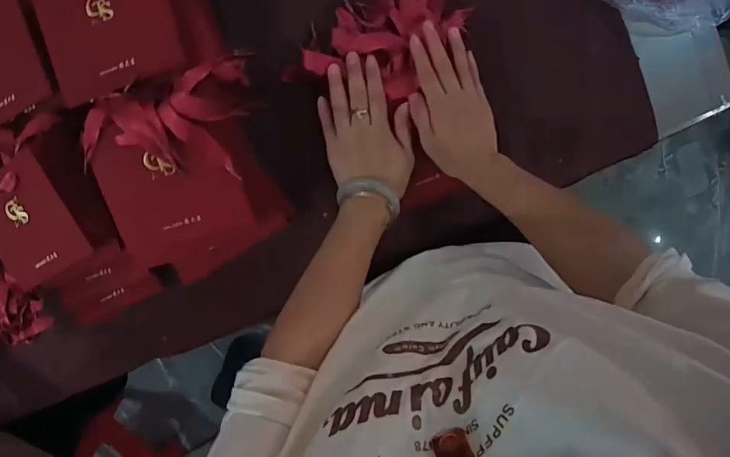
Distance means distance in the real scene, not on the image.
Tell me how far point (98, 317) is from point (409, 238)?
0.427 meters

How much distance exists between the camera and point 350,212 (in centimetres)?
45.2

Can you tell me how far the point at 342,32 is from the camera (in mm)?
475

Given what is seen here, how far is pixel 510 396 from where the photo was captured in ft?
0.725

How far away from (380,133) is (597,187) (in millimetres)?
1266

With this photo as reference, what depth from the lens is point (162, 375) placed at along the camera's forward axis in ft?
4.601

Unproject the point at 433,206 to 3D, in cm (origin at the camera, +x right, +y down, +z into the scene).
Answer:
(8.8, -2.8, 59.5)

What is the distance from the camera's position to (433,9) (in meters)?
0.479

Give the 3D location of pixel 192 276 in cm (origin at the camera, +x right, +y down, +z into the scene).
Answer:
(-20.1, 5.5, 51.7)

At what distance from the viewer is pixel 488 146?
0.468 metres

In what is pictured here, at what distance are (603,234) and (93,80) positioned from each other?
500 mm

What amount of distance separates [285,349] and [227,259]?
0.668 ft

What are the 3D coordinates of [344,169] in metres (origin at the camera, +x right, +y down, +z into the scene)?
(-0.020, -0.061, 0.480)

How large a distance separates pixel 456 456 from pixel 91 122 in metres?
0.410

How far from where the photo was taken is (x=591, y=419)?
0.603 ft

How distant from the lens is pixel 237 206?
1.469ft

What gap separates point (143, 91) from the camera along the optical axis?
0.421 m
